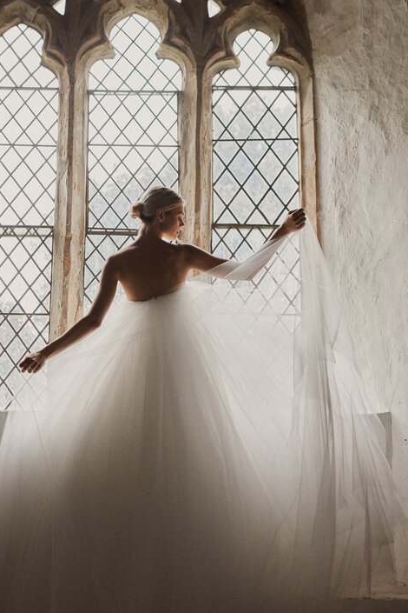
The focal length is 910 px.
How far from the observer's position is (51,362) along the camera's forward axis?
12.5 ft

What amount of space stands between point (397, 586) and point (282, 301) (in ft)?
4.48

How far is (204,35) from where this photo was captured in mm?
5228

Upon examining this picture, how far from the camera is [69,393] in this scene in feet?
12.2

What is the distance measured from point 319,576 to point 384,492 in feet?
1.39

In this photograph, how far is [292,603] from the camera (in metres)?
3.39

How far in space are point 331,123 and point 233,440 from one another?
7.24 feet

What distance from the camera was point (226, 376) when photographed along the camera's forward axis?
12.3 feet

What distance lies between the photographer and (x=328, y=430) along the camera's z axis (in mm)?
3579

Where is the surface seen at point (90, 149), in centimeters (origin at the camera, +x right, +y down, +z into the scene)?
(-65, -89, 512)

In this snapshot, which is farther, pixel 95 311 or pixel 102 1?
pixel 102 1

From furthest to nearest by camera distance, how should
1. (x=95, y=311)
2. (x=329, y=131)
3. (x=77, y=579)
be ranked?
(x=329, y=131) > (x=95, y=311) > (x=77, y=579)

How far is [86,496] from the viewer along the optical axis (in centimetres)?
345

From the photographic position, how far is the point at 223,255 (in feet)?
16.6

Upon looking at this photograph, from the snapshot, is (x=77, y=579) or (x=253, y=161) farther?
(x=253, y=161)

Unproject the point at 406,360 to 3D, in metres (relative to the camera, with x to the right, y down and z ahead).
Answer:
(0.94, 0.25, 4.29)

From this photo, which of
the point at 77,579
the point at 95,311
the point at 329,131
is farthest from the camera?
the point at 329,131

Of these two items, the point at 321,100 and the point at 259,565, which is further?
the point at 321,100

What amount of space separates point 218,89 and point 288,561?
113 inches

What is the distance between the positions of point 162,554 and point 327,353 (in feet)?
3.38

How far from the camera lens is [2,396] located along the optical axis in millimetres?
4819

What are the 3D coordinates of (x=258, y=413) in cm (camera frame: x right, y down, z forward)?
(22, 43, 369)

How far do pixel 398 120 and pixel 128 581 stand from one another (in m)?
2.53
